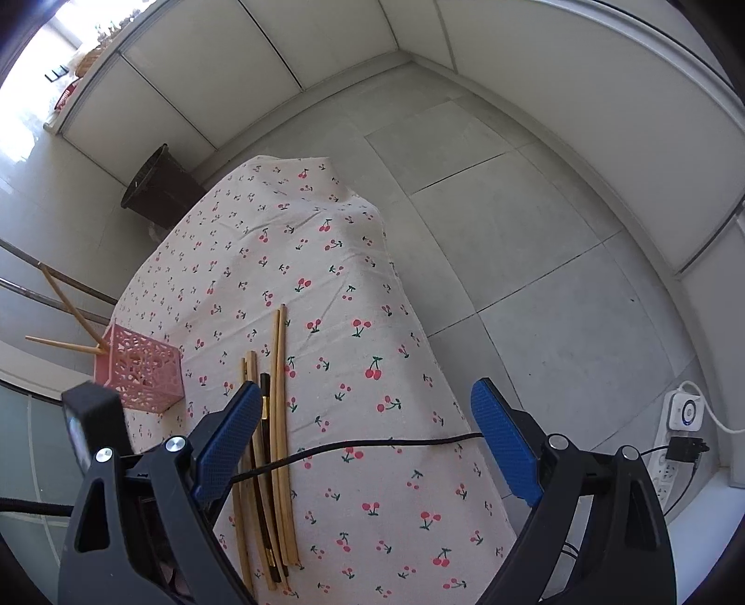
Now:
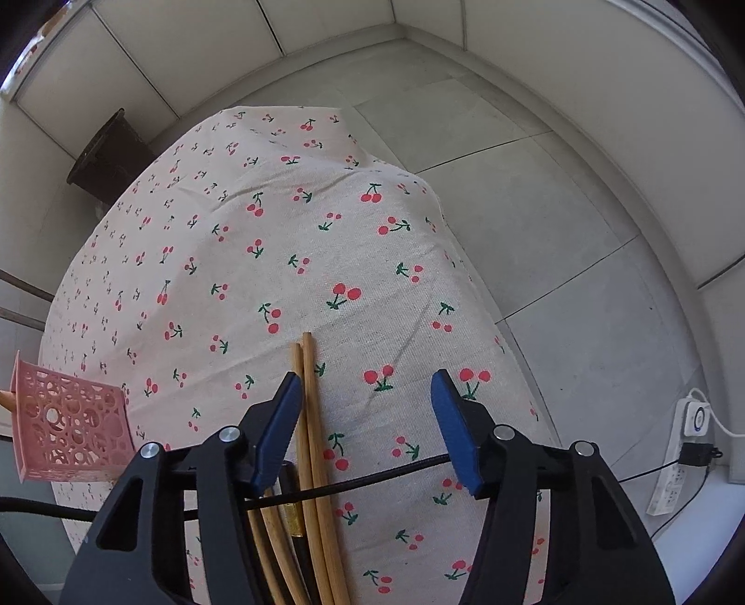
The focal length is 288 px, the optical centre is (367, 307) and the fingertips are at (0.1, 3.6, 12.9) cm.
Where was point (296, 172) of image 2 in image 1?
[286, 215]
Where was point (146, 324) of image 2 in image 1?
[199, 307]
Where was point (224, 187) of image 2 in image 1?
[246, 224]
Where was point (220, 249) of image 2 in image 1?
[243, 262]
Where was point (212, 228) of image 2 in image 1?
[239, 250]
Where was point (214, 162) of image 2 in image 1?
[240, 206]
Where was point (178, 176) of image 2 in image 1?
[218, 214]
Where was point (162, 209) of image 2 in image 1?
[209, 237]
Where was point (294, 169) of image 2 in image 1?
[285, 213]
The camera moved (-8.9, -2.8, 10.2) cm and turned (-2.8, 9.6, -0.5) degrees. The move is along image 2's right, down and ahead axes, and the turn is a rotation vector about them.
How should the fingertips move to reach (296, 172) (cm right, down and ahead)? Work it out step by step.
In image 1: (286, 215)
Lens distortion: large, but it has little effect on this depth
With the camera's turn undone = (286, 215) rotated by (2.8, -9.6, 0.5) degrees = (230, 192)
Shift in x = 230 - 296 = -66 px
Pixels from centre = 230 - 367 = -137 px
Depth = (focal length * move right - pixels from centre * move ahead) / shift = (288 * (-8.9) - (-137) * 10.2) / (-66) = (-2563.2 - (-1397.4)) / (-66) = -1165.8 / (-66) = 17.7 cm
Right of the camera: about -4.8 cm
Down from the camera: about -9.3 cm
From the fingertips = (right, down, depth) - fingertips = (-4.8, -9.3, 17.7) - (0.1, 3.6, 12.9) = (-4.9, -12.9, 4.8) cm
Between the fingers? no
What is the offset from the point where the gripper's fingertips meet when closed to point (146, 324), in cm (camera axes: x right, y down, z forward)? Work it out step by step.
In image 1: (199, 307)
Lens distortion: too large to triangulate
Depth by eye: about 15.8 cm
Right of the camera: about -15.5 cm
Down from the camera: about 1.2 cm
From the fingertips = (right, down, depth) - fingertips = (-15.5, 1.2, 15.8) - (0.1, 3.6, 12.9) = (-15.6, -2.4, 2.9) cm
Between the fingers? no
